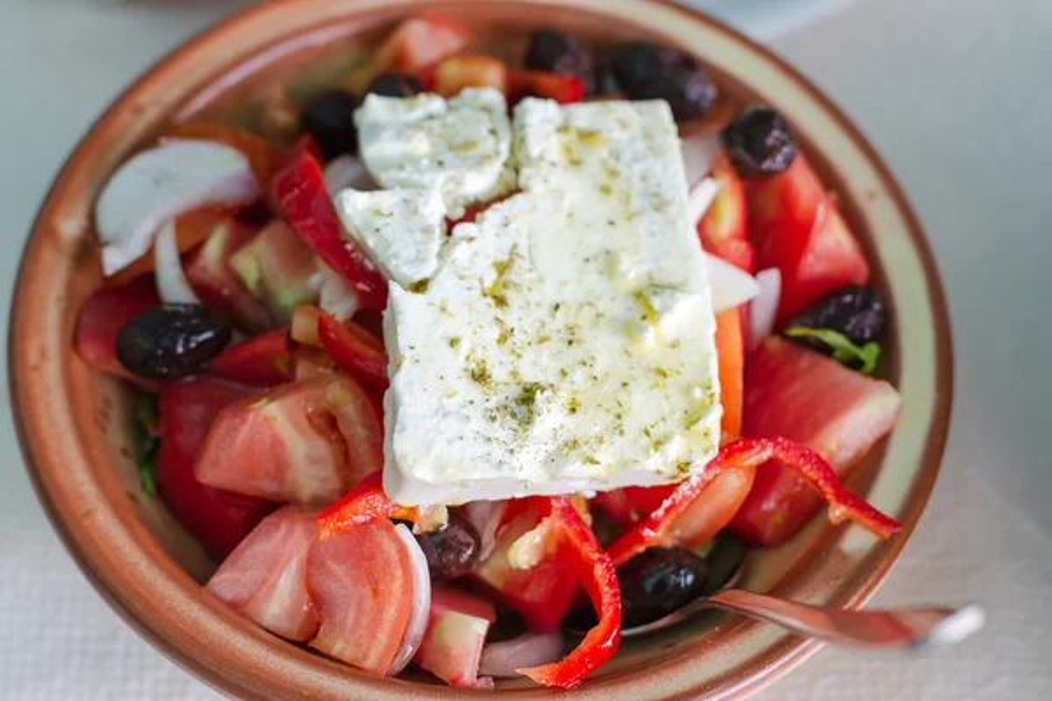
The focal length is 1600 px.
estimated width of the feta cheese block at (x=560, y=325) (metres) = 0.07
